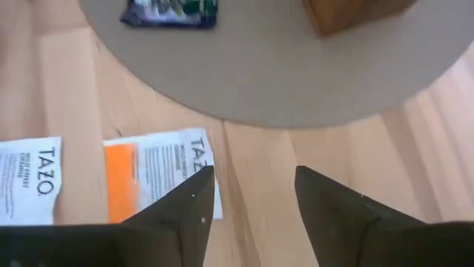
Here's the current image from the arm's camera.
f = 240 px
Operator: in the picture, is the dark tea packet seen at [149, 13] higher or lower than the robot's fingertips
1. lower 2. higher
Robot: 2. higher
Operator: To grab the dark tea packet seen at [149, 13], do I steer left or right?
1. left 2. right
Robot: 1. left
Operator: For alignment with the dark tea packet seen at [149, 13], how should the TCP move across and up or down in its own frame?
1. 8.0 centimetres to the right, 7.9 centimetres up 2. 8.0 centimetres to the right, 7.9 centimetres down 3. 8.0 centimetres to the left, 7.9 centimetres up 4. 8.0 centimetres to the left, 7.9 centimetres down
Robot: 3. 8.0 centimetres to the left, 7.9 centimetres up
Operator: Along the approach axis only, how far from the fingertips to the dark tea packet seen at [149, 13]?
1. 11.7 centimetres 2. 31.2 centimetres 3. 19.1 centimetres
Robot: 1. 11.7 centimetres
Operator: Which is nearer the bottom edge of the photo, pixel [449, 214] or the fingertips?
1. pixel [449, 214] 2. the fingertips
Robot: 1. pixel [449, 214]
